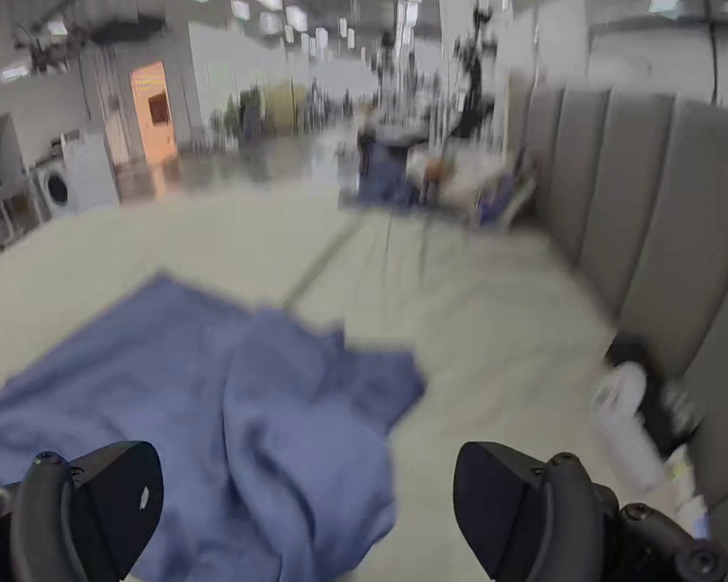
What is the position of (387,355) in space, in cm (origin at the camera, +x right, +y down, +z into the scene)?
(2.7, 7.1, 35.0)

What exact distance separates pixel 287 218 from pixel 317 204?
0.12 m

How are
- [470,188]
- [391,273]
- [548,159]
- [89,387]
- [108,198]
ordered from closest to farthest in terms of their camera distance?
[89,387] → [391,273] → [548,159] → [470,188] → [108,198]

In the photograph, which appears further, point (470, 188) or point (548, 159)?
point (470, 188)

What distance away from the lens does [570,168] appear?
509 mm

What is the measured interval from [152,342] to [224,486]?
24.1 centimetres

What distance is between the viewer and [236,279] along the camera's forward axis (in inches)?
19.30

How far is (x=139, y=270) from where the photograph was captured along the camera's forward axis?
0.52m

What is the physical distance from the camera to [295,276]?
1.638 ft

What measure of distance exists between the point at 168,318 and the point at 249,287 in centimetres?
13.6

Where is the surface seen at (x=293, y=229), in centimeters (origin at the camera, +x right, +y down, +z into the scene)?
(-15.0, -13.4, 66.9)

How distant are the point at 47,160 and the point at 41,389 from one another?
3.22 metres

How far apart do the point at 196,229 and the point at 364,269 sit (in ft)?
1.51

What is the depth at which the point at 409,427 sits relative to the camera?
0.918 ft

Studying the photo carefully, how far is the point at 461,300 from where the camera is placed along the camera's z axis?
1.474ft

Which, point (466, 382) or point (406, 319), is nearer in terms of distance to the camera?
point (466, 382)

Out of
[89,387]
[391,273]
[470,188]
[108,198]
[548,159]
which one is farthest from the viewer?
[108,198]

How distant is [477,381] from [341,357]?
0.15 metres

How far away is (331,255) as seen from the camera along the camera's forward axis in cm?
56.2

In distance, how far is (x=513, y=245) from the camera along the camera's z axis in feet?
1.97

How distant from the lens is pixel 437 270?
1.702 feet

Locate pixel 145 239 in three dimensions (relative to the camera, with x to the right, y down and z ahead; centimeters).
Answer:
(-54.3, -13.8, 66.0)

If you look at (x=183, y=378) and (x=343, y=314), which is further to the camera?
(x=343, y=314)
